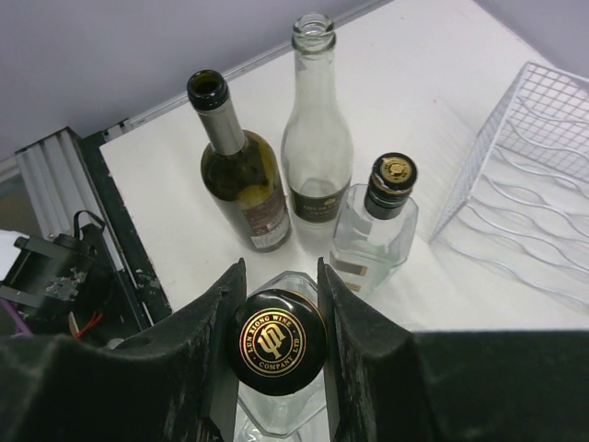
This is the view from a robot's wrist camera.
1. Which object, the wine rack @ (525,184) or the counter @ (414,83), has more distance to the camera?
counter
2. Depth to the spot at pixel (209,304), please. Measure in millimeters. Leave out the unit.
100
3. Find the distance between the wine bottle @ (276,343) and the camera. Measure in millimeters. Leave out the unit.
99
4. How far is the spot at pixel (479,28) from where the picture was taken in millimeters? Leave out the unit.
628
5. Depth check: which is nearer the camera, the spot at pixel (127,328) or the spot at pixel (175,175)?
spot at pixel (127,328)
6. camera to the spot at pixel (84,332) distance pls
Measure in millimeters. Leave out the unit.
471
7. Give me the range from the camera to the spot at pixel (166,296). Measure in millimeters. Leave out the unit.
498
